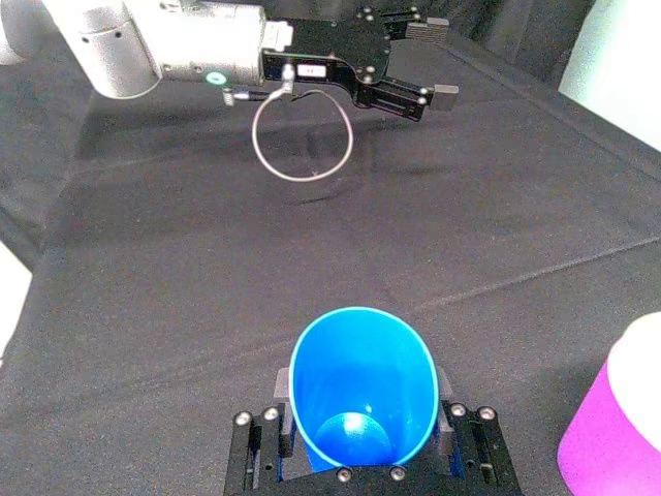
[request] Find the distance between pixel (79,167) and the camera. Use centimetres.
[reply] 41.5 centimetres, roughly.
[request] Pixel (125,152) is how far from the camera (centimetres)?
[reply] It's about 43.5 centimetres away.
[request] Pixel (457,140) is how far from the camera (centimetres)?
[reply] Roughly 44.6 centimetres from the viewpoint.
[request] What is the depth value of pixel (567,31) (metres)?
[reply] About 0.658 metres.
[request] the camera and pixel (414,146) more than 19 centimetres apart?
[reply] yes
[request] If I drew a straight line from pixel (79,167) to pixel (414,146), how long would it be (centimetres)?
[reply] That's roughly 35.1 centimetres.
